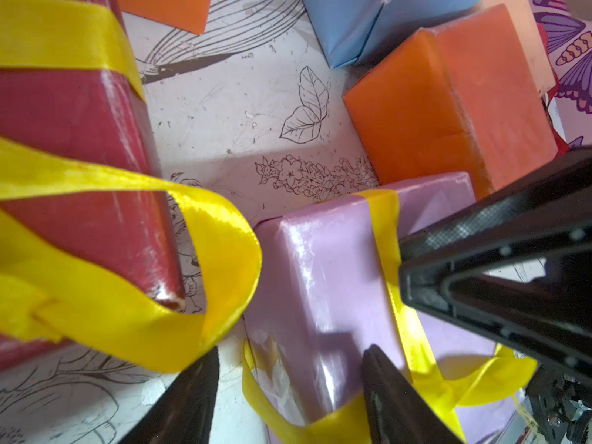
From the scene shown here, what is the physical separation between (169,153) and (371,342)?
0.140 metres

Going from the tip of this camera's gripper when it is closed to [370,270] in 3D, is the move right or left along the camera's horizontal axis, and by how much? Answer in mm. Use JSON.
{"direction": "right", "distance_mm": 32}

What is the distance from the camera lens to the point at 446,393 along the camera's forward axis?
0.354ft

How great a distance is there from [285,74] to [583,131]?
25.05 inches

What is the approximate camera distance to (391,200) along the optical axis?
0.112m

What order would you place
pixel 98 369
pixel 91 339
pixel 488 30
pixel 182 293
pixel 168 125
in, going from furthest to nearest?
pixel 488 30 > pixel 168 125 > pixel 98 369 > pixel 182 293 > pixel 91 339

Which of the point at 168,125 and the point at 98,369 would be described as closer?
the point at 98,369

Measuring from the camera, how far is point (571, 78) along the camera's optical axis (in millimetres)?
480

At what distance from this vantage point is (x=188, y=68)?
0.507 ft

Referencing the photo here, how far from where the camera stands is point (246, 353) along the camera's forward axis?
0.470 ft

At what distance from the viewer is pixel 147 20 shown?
146 millimetres

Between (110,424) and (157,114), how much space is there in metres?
0.152

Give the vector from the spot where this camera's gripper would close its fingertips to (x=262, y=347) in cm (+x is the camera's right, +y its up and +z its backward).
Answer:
(-1.5, -0.8, -2.6)

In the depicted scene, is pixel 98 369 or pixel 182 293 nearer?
pixel 182 293

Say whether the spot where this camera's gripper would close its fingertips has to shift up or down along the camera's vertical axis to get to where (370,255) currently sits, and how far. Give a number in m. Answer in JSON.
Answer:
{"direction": "up", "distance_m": 0.036}

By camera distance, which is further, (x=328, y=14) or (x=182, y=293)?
(x=328, y=14)

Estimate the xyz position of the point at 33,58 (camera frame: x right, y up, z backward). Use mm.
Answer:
(-69, 40, -63)

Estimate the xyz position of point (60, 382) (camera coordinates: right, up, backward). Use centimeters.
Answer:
(-10.7, -6.8, -11.2)

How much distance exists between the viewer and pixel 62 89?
0.065 meters

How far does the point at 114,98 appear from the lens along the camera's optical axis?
0.071 m

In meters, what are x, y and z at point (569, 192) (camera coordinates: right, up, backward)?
(0.097, 0.010, -0.090)

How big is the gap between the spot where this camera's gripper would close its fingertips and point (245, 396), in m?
0.071

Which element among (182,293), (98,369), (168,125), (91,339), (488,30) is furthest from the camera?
(488,30)

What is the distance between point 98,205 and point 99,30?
0.165 feet

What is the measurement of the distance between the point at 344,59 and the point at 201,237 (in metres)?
0.191

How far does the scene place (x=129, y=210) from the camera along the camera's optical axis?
0.068m

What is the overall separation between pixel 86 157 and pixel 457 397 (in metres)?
0.159
